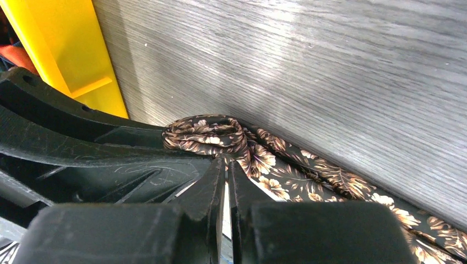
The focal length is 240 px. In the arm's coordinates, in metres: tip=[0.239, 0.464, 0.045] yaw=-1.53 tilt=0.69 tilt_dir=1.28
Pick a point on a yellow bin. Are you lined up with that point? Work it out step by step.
Yellow bin: at (55, 24)
Spot straight below the gripper: (253, 139)
Error right in the picture ≈ -0.151 m
Error up in the picture ≈ 0.063 m
Picture right, in the arm's axes = (cos(yaw), sin(yaw)) = (cos(-1.53), sin(-1.53)) = (0.041, -0.999)
Picture up, in the arm's axes = (-sin(yaw), cos(yaw)) = (0.999, 0.041)
Move = error right × picture right + error up × picture up = -0.151 × (0.041, -0.999) + 0.063 × (0.999, 0.041) = (0.057, 0.153) m
Target = tip + move = (0.239, 0.464) + (0.057, 0.153) = (0.296, 0.617) m
Distance to move = √(0.057² + 0.153²) = 0.163 m
Lined up (within 0.02 m)? 0.163 ≥ 0.02, so no
